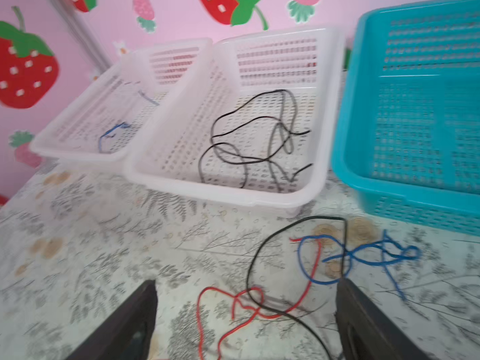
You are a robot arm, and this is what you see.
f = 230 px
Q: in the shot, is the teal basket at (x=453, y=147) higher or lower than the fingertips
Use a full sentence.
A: The teal basket at (x=453, y=147) is higher in the shot.
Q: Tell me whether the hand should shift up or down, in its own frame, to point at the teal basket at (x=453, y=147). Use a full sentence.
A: To aim directly at the teal basket at (x=453, y=147), the end effector must shift, in its own frame, down.
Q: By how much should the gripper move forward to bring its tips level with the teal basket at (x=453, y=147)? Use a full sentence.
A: Ignoring sideways offset, the teal basket is ahead of the fingertips along the approach axis by 8.9 in.
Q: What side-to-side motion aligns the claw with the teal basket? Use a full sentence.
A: The left/right gap between the gripper fingers and the teal basket measures 11.1 in to the right.
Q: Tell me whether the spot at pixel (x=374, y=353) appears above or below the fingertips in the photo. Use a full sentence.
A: In the photo, the spot at pixel (x=374, y=353) is below the fingertips.
